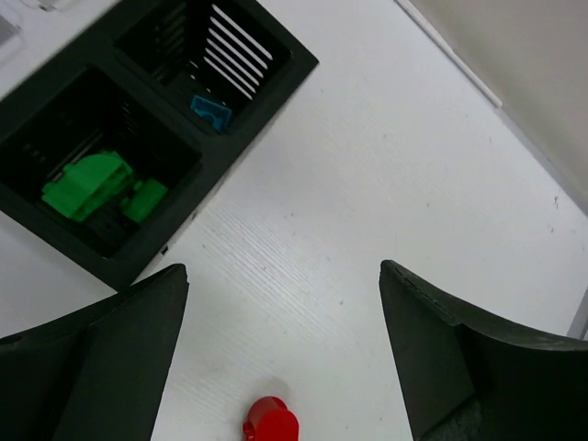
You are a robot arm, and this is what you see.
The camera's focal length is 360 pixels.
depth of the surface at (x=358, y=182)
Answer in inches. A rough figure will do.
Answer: ~15in.
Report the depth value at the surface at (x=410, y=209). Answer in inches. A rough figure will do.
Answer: ~16in.
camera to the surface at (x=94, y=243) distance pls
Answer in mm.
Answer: ~191mm.
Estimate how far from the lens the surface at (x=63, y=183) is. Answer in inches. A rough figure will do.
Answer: ~9in.
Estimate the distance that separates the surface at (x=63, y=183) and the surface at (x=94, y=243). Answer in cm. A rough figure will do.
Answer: ~6cm.
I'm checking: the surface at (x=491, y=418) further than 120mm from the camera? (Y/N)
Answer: N.
